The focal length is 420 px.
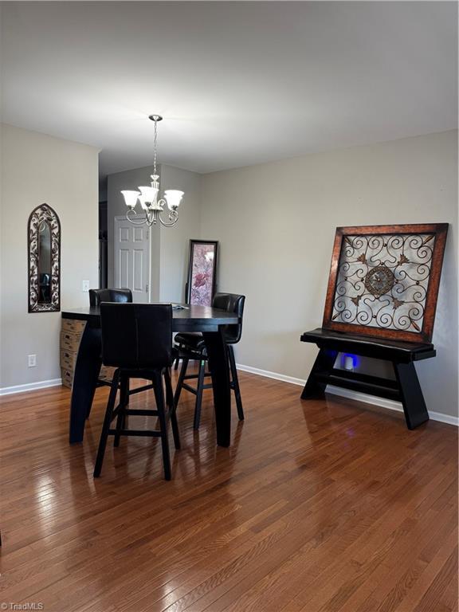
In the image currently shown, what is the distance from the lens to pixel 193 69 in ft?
8.88

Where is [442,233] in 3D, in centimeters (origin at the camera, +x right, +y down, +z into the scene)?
(190, -65, 370)

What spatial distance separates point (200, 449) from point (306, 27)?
2.72 metres

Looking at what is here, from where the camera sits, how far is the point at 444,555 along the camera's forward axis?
1949 millimetres

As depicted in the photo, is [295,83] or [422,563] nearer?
[422,563]

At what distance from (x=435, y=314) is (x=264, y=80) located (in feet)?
8.14

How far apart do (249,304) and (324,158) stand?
6.48 ft

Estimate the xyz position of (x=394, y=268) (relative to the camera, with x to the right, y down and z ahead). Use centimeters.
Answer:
(160, -37, 401)

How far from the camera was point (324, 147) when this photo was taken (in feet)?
14.4

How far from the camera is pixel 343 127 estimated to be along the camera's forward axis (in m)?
3.74

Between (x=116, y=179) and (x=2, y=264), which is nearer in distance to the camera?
(x=2, y=264)

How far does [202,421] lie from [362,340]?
1603 millimetres

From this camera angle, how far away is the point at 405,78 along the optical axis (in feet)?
9.03

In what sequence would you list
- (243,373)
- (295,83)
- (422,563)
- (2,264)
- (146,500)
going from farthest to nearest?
1. (243,373)
2. (2,264)
3. (295,83)
4. (146,500)
5. (422,563)

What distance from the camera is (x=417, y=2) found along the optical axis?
77.3 inches

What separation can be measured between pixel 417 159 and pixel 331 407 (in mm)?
2509

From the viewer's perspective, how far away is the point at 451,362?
12.3 ft

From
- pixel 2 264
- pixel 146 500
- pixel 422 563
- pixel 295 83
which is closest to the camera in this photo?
pixel 422 563

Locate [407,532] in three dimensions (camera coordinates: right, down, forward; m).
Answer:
(0.91, 1.16, 2.12)

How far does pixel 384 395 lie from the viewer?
3.69 meters

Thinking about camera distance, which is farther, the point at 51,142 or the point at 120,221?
the point at 120,221

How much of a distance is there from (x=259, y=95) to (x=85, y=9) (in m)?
1.37

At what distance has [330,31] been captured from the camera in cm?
223
